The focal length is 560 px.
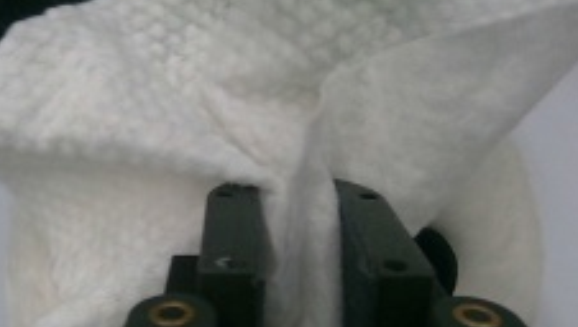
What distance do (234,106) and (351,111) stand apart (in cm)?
2.0

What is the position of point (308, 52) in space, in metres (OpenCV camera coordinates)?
(0.003, -0.018, 0.090)

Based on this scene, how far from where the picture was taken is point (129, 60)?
0.09 meters

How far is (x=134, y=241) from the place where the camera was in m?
0.10

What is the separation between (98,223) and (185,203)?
17mm

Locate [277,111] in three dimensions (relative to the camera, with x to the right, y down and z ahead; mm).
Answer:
(-2, -9, 95)

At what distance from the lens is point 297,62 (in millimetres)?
91

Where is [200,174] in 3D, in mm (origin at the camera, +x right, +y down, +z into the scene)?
(-15, 2, 93)

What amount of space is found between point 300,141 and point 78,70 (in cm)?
3.8

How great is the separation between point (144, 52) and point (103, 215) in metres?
0.03

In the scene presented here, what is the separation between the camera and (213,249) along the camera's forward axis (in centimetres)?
7.5

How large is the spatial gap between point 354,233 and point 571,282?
17.1 centimetres

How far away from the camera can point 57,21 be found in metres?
0.09

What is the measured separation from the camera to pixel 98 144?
0.09 meters

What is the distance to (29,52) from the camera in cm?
8.5

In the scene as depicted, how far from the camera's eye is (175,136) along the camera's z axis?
0.09 metres

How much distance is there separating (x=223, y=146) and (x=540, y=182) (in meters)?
0.18

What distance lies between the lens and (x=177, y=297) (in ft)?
0.23
